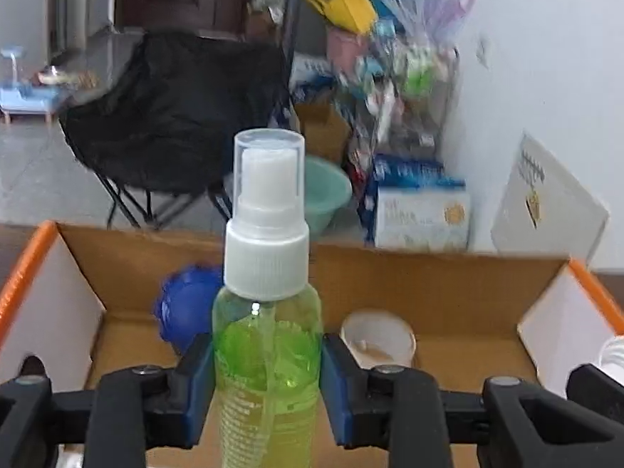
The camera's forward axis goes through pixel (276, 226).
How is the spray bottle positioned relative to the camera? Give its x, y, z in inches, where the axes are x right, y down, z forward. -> (0.0, 0.9, 5.1)
